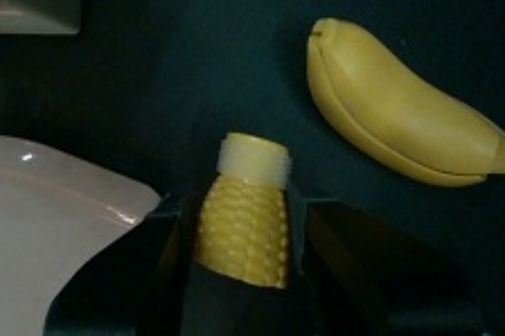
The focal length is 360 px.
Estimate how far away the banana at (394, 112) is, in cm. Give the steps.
Physical size: about 8.2 cm
Edges: (307, 49), (486, 179)
Size in pixels = sqrt((486 - 307)^2 + (179 - 49)^2) = 221 px
Depth = focal length * physical size / size in pixels = 360 * 8.2 / 221 = 13.4 cm
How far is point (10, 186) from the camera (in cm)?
16.8
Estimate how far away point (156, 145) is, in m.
0.168
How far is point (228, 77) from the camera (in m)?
0.166
